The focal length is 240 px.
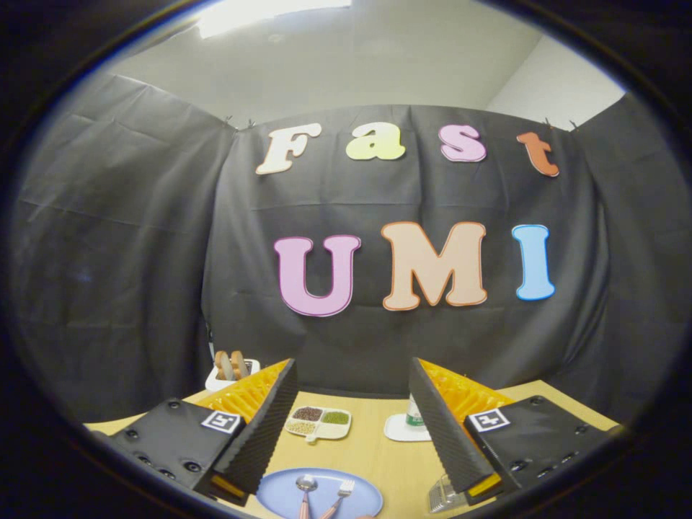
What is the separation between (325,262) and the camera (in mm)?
788

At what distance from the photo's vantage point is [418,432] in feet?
1.281

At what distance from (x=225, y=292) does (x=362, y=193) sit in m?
0.692

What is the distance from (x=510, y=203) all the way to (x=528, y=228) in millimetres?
116

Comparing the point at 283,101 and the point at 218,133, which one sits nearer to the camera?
the point at 218,133

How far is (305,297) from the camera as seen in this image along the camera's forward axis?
78.5 centimetres

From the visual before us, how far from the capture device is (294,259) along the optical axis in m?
0.816

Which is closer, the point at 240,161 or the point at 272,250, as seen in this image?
the point at 272,250

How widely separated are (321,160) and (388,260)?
20.90 inches

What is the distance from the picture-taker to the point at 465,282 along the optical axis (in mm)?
667

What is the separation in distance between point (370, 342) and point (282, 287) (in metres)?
0.375

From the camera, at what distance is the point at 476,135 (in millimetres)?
727

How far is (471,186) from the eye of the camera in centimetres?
70.8

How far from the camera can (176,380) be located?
2.175 ft

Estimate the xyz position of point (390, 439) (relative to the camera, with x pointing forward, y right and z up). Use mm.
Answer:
(389, 96, -484)

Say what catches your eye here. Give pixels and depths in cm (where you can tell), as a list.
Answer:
- pale wooden counter (369,450)
- wire cutlery holder (441,496)
- white container (232,369): 48.3 cm
- spoon (305,486)
- round light-blue plate (275,497)
- fork (342,491)

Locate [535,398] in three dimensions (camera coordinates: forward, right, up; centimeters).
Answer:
(5.5, 7.8, -6.6)

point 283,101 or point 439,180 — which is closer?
point 439,180
